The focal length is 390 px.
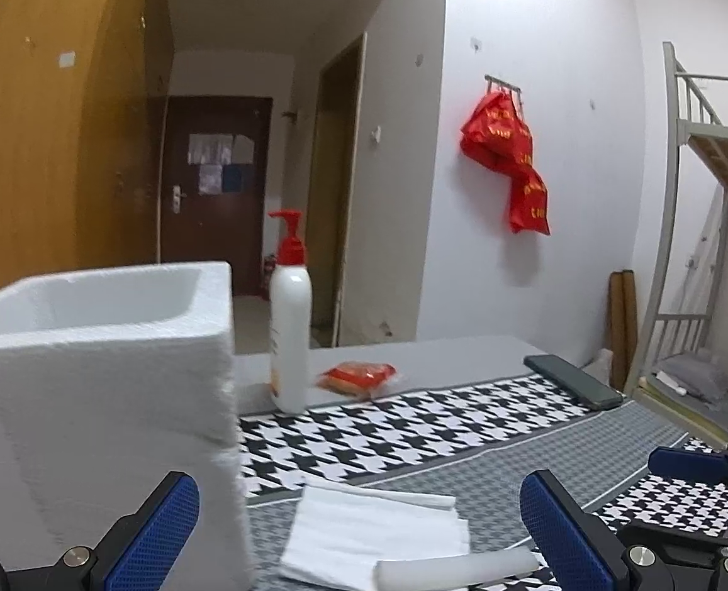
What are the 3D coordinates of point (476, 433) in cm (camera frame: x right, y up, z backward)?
(11.4, -13.5, -35.9)

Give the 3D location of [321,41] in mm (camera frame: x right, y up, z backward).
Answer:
(-323, 2102, -2652)

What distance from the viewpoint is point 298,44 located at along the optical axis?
314.2 cm

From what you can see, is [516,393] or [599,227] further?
[599,227]

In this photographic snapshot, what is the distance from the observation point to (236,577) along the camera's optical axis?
0.506ft

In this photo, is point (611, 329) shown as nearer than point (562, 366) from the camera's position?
No

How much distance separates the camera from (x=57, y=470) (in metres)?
0.109

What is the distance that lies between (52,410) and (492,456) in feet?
1.110

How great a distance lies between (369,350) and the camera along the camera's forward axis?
0.559 metres

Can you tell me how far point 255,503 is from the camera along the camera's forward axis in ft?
0.797

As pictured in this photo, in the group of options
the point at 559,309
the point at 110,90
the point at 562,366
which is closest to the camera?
the point at 562,366

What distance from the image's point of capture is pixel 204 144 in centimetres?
331.8

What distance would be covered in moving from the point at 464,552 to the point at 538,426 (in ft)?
0.719

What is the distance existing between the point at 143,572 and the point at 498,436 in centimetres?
36.1

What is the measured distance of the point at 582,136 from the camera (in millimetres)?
1656

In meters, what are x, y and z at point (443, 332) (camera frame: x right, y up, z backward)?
(0.331, -0.148, -1.577)

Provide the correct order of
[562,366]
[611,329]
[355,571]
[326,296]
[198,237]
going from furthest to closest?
[198,237]
[326,296]
[611,329]
[562,366]
[355,571]

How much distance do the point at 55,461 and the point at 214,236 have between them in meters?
3.775

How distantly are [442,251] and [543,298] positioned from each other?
0.675 m

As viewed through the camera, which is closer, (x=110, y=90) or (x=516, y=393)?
(x=516, y=393)

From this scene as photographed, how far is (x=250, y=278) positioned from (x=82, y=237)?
2.709 m

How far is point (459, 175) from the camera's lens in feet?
4.686

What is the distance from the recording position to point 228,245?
3.658 m
